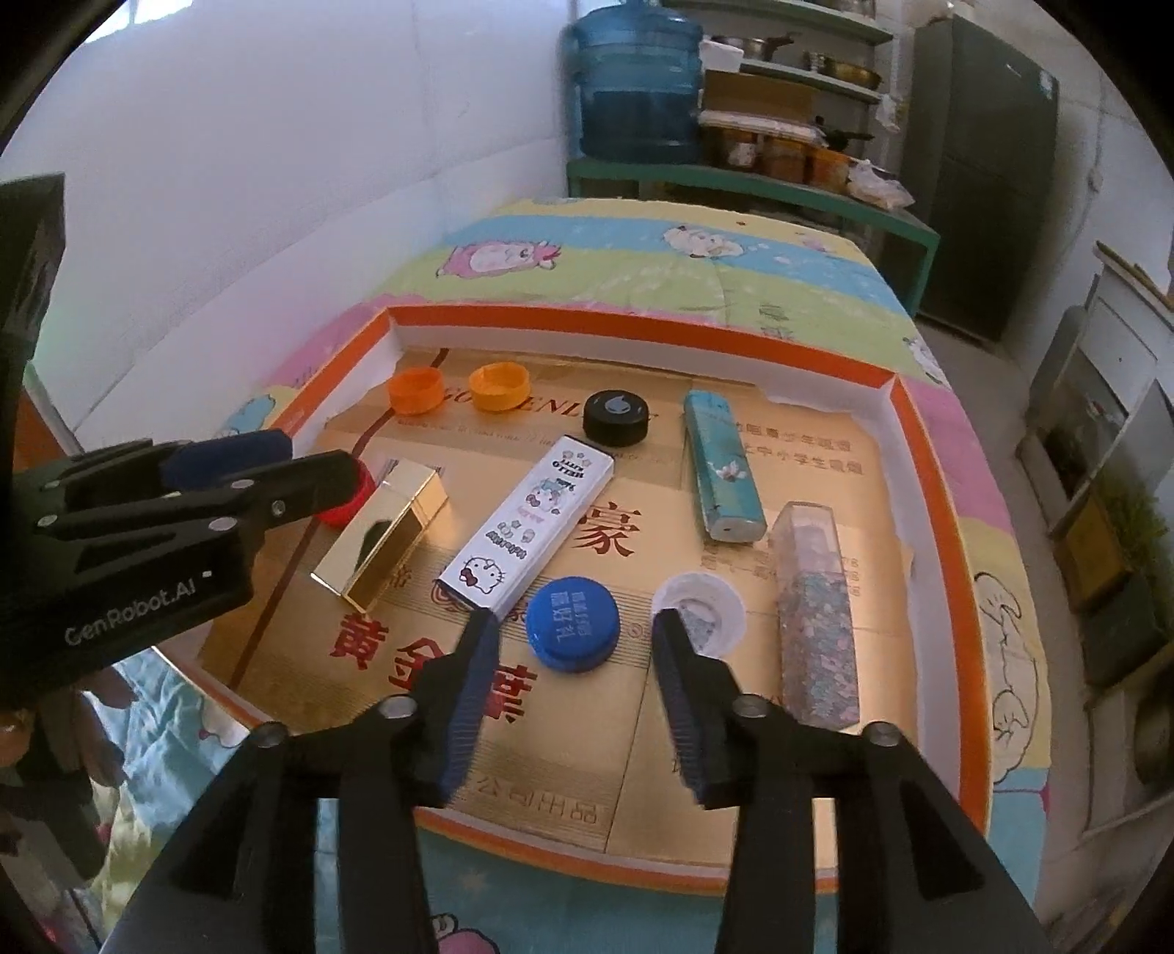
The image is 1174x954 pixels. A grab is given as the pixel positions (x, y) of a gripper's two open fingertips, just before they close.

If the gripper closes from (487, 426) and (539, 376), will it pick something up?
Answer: Yes

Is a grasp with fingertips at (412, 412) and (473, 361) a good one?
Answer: No

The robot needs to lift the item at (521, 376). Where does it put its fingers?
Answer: [[459, 401], [543, 387]]

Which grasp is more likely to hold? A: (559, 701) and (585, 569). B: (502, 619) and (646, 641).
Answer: A

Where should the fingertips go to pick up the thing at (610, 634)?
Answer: [[548, 694], [596, 572]]

